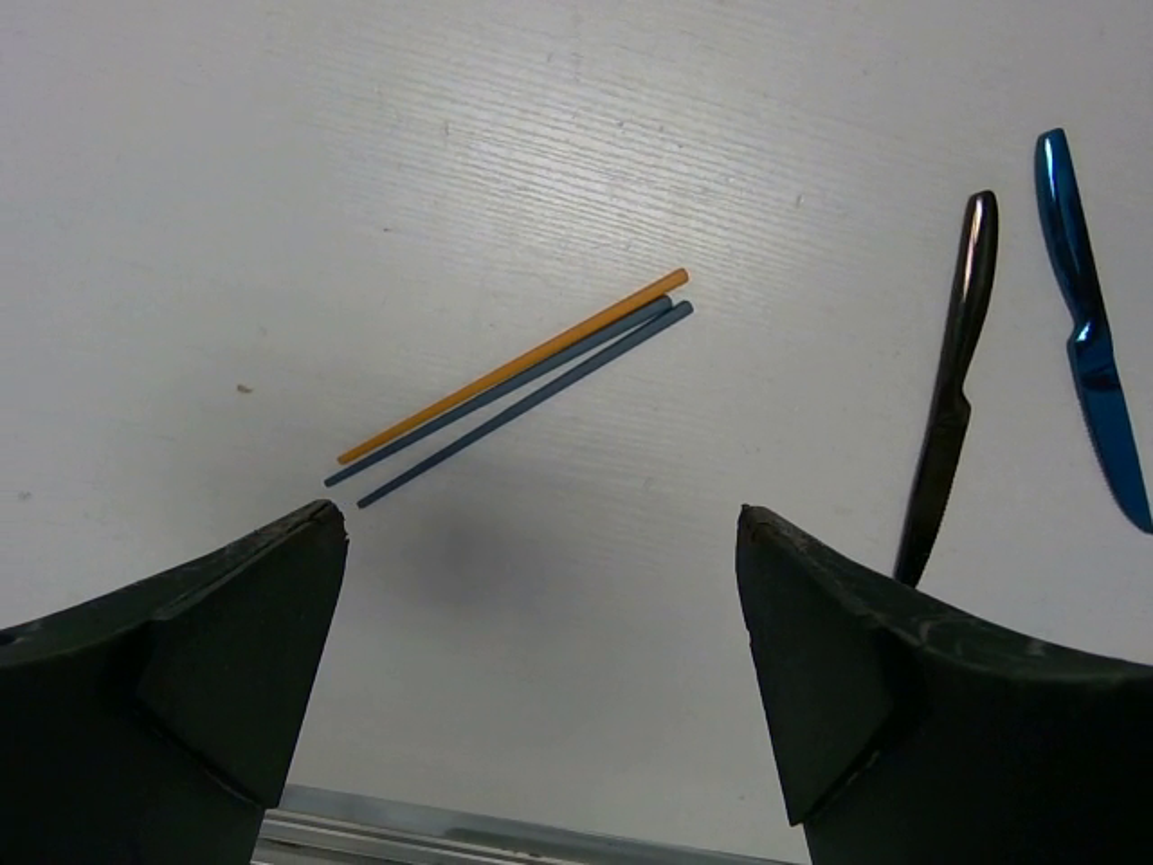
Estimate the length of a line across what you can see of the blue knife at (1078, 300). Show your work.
Actual size ~ 20.2 cm
Endpoints: (1042, 136), (1128, 519)
Apparent size = sqrt((1128 - 1042)**2 + (519 - 136)**2) = 393 px
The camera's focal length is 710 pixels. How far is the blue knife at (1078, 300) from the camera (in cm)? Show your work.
Depth = focal length * actual size / apparent size = 710 * 20.2 / 393 = 36.5 cm
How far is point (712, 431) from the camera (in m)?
0.351
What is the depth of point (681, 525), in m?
0.360
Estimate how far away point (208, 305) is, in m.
0.327
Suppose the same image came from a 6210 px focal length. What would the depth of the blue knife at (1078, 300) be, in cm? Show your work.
Depth = focal length * actual size / apparent size = 6210 * 20.2 / 393 = 319.2 cm
